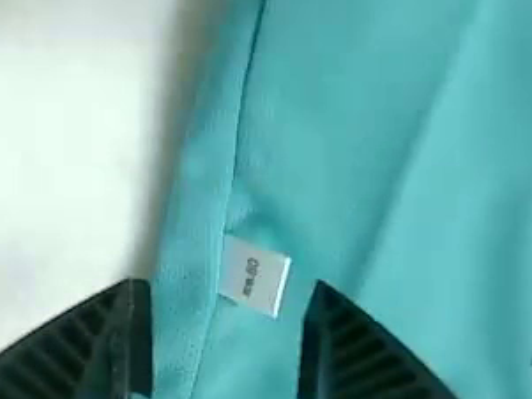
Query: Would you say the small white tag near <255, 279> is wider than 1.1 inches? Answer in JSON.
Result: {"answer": false}
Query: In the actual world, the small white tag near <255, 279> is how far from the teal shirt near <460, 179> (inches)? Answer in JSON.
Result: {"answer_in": 1.8}
